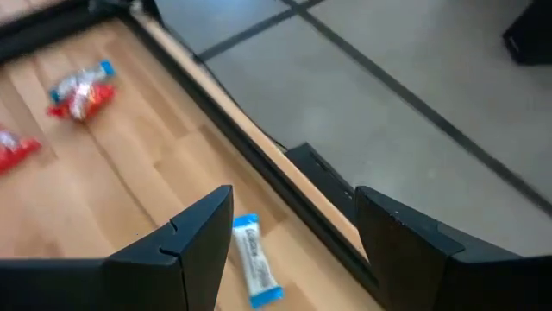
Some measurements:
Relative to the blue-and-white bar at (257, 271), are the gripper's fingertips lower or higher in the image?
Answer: The gripper's fingertips are higher in the image.
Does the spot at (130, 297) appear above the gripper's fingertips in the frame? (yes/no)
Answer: No.
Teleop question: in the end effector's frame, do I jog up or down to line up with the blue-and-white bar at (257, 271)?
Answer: It's down in the gripper's frame.
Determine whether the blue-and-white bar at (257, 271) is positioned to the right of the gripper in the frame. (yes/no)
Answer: No.
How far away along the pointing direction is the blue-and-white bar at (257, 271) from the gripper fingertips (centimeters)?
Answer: 13.6 centimeters or so.
